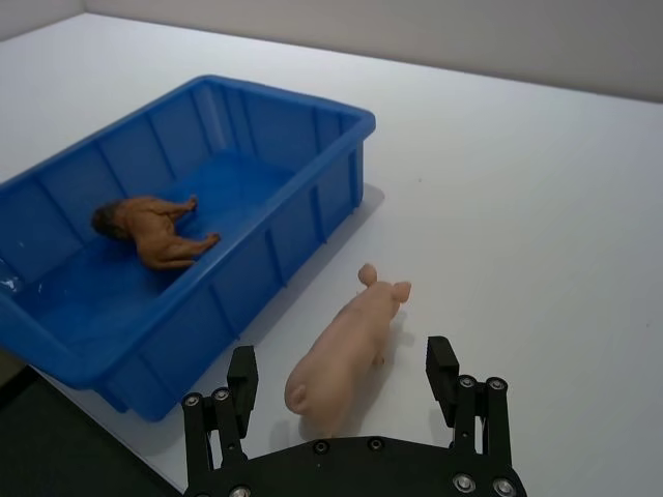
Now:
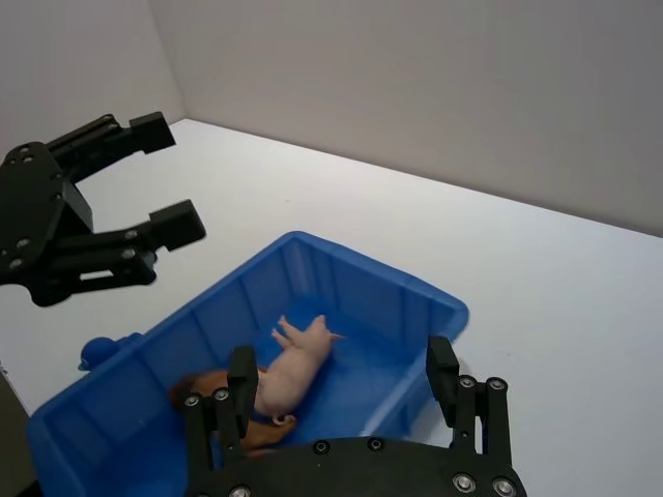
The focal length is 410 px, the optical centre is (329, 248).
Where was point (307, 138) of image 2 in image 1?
[222, 23]
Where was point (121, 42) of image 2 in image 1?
out of view
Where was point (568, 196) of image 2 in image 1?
[477, 56]
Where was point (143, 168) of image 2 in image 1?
[37, 58]
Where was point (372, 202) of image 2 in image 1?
[291, 75]
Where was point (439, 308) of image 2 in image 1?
[348, 119]
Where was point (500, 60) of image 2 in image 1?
out of view
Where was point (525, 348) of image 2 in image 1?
[434, 174]
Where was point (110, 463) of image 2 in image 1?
[21, 297]
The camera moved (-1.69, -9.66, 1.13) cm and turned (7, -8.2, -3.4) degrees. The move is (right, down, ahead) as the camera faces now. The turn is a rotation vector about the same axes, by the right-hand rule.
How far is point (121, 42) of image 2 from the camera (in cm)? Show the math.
Same point in image 1: out of view, so can't triangulate
Depth ≈ 74.4 cm
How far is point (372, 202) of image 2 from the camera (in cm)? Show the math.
Same point in image 1: (291, 75)
Lens distortion: small
Corrected for the turn = (291, 75) rotated by (-7, 8.2, 3.4) degrees = (359, 131)
Shift in y = 131 - 202 = -71 px
Pixels from centre = 131 - 248 = -117 px
Depth = (focal length × move down - pixels from centre × move ahead) / shift = (410 × (-9.66) - (-117) × 1.13) / (-71) = (-3960.6 - (-132.21)) / (-71) = -3828.39 / (-71) = 53.9 cm
